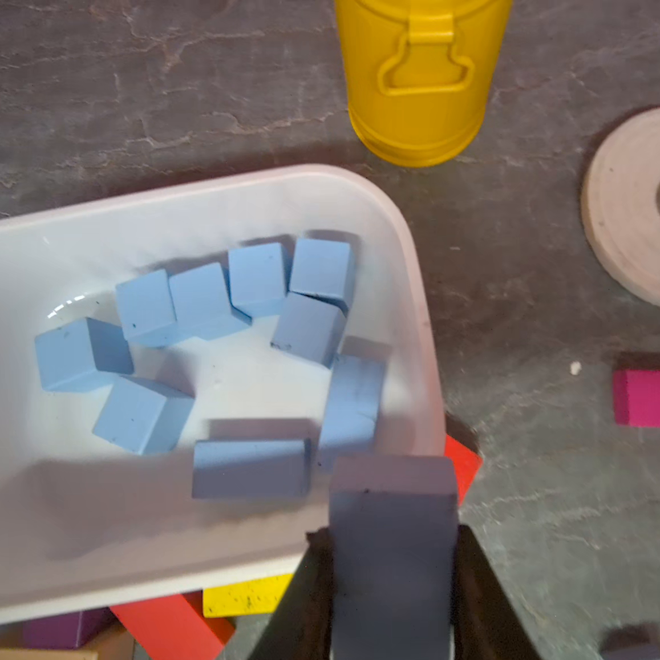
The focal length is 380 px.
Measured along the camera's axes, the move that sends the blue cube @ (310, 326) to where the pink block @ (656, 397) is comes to 18.6 cm to the right, 3.6 cm down and 0.6 cm forward.
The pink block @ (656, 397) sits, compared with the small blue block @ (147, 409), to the right in the photo.
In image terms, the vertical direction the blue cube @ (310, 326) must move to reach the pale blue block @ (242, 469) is down.
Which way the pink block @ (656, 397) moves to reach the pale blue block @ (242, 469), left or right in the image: left.
